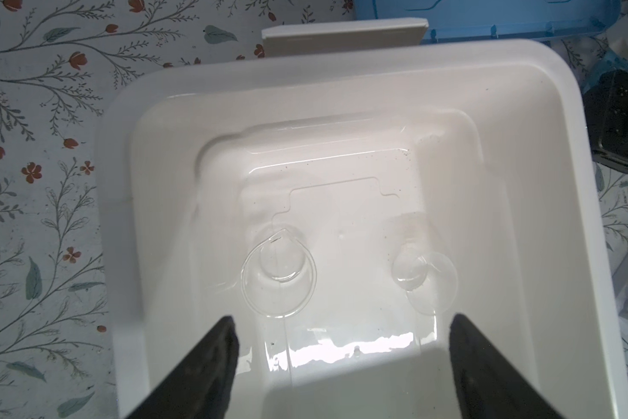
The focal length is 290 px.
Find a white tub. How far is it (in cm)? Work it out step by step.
Location: (162, 200)
Opposite edges: (109, 271), (602, 228)
Span in pixels = √((602 − 109)² + (271 − 228)²) = 495 px
True span ≈ 23.6 cm
Depth = focal length × true span / span in pixels = 290 × 23.6 / 495 = 13.8 cm
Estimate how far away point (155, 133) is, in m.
0.134
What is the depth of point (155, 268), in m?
0.127
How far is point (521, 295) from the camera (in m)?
0.199
